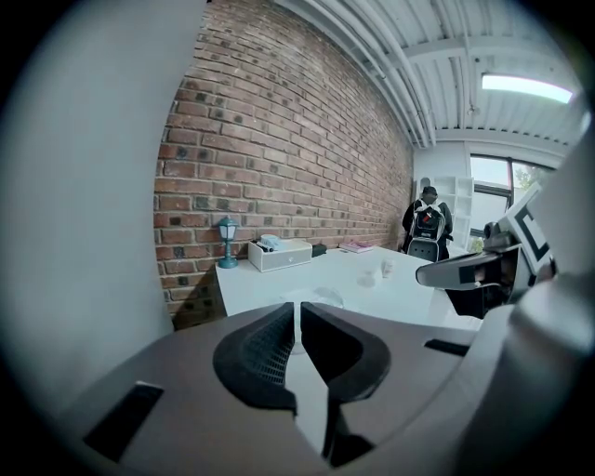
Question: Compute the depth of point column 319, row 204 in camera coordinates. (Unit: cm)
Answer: 77.6

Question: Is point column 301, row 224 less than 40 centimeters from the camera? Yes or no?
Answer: No.

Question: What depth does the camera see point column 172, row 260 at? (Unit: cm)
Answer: 40.4

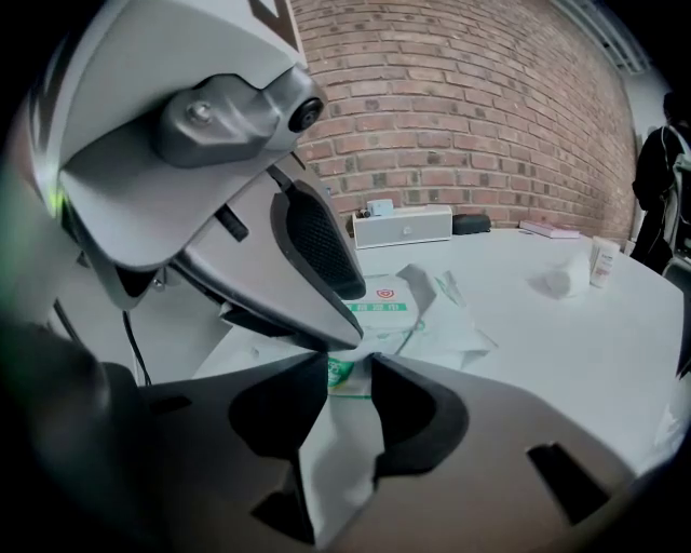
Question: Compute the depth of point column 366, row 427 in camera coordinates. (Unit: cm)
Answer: 7.8

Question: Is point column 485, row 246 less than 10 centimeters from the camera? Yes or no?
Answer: No.

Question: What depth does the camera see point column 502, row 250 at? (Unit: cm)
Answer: 28.4

